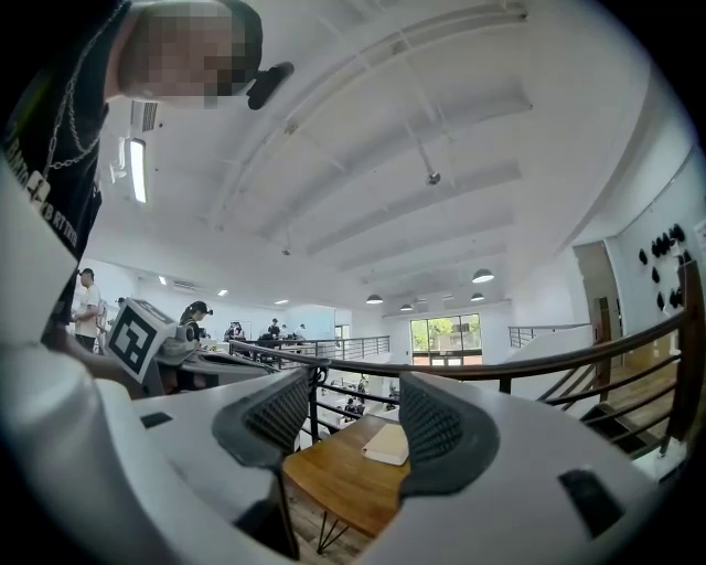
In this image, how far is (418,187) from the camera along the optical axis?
271.1 centimetres

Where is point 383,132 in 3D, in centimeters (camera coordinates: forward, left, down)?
(172.5, -39.9, -204.9)

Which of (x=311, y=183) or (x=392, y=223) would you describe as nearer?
(x=311, y=183)

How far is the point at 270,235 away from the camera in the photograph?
3859 millimetres

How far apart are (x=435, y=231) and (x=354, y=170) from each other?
106.31 inches

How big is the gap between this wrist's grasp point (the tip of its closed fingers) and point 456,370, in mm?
905

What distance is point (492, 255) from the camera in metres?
4.191

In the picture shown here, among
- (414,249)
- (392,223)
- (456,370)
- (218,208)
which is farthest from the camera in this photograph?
(414,249)

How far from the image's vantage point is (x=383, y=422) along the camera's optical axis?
74.1 centimetres

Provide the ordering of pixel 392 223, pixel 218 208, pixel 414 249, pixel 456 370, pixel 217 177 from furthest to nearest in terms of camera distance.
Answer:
pixel 414 249 → pixel 392 223 → pixel 218 208 → pixel 217 177 → pixel 456 370

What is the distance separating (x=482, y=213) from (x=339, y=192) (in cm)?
329.0

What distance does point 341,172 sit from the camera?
7.752 feet

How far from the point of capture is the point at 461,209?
309.6 cm

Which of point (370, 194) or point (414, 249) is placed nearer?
point (370, 194)

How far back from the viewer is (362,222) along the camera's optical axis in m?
3.764

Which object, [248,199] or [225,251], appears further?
[225,251]

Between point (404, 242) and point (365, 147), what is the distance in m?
2.974

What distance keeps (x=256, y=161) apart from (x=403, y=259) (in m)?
4.615

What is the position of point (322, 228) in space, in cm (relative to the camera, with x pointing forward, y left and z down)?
(392.6, 74.6, -144.0)

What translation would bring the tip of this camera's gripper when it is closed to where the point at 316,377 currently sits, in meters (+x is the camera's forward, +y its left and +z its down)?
(0.824, 0.218, 0.494)

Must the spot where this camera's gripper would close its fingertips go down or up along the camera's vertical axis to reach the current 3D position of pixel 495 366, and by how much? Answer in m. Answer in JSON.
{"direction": "down", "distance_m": 0.334}

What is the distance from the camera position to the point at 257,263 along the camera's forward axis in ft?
14.659

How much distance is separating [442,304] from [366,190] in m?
4.898

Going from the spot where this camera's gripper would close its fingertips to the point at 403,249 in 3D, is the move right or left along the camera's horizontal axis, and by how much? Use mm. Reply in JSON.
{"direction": "right", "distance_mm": 1443}

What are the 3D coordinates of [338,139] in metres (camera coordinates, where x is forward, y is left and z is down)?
(1.808, 0.202, -1.993)

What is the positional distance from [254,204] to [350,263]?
3.393 m

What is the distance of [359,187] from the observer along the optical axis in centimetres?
272.5
